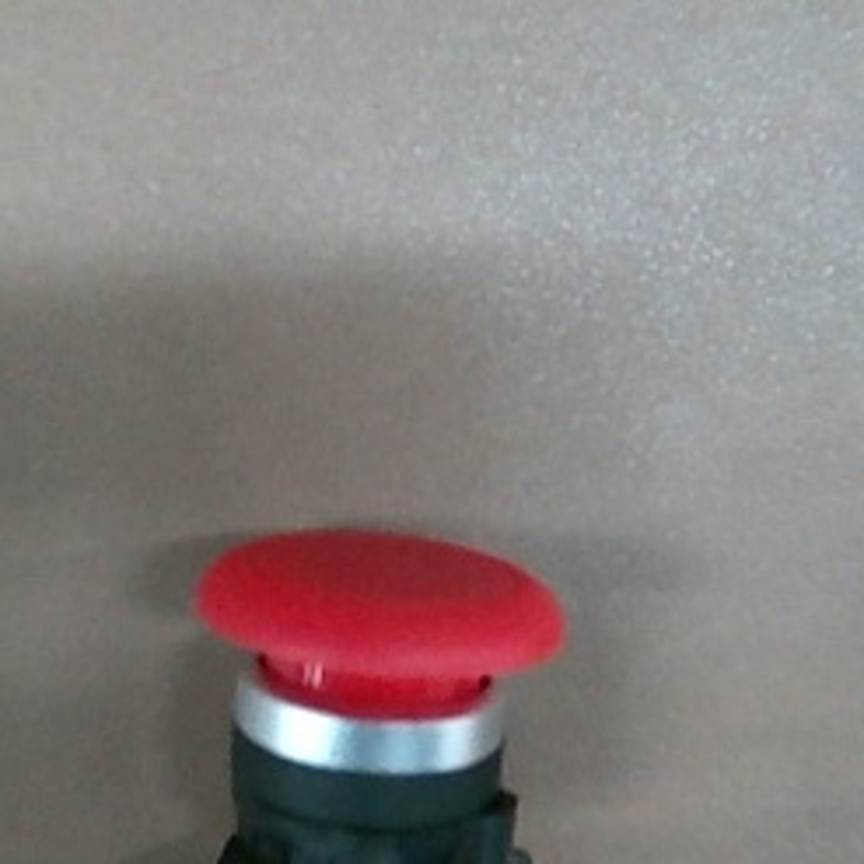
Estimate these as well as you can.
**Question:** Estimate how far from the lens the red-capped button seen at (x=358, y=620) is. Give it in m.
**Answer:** about 0.132 meters

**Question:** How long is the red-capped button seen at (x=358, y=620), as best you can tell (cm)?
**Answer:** about 3.7 centimeters

